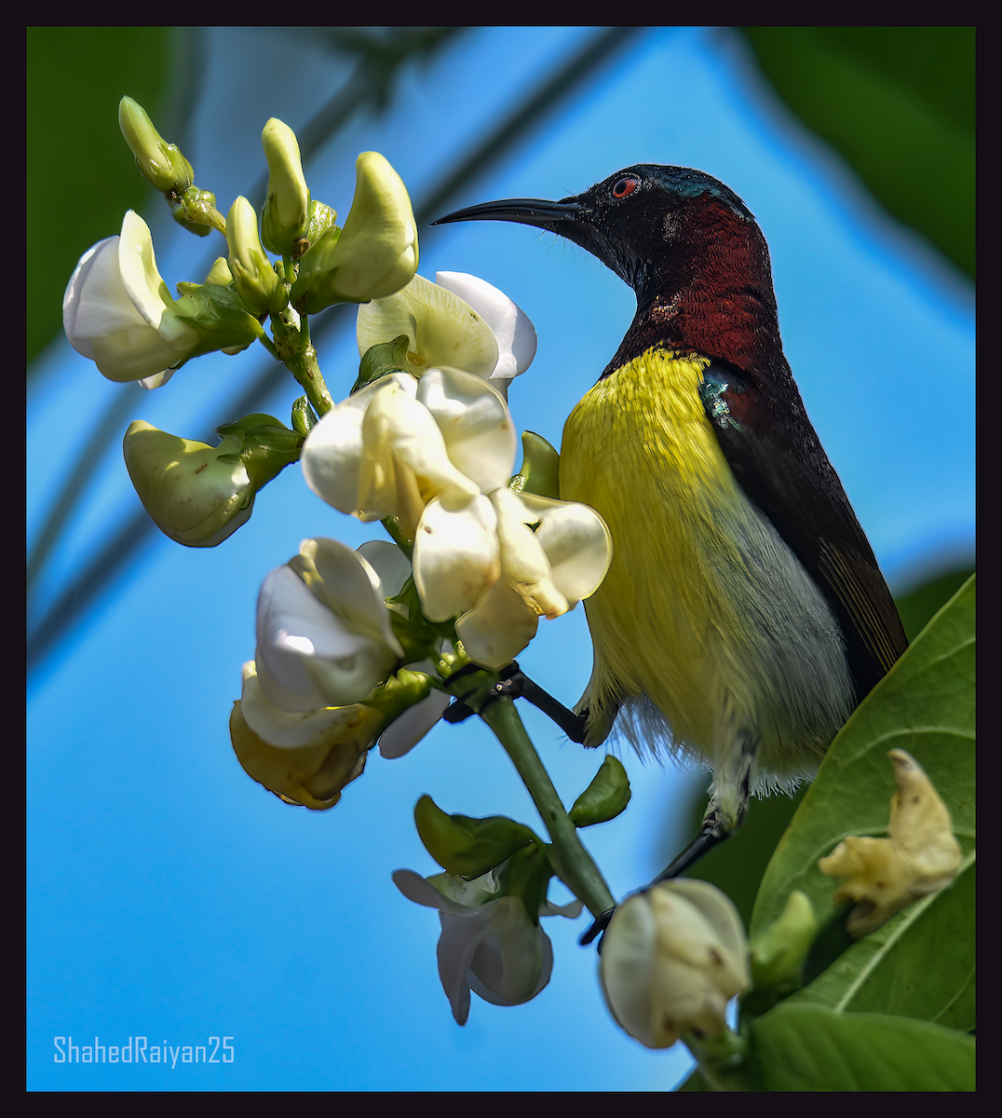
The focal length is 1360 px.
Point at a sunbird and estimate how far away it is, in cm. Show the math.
Location: (710, 504)
Edge pixels: (643, 163), (765, 789)
Span in the image = sqrt((765 - 643)**2 + (789 - 163)**2) = 638 px
Actual span ~ 6.5 cm
Distance = focal length * actual span / span in the image = 1360 * 6.5 / 638 = 13.9 cm
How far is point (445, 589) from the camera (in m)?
0.098
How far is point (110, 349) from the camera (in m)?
0.108
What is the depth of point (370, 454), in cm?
9.9
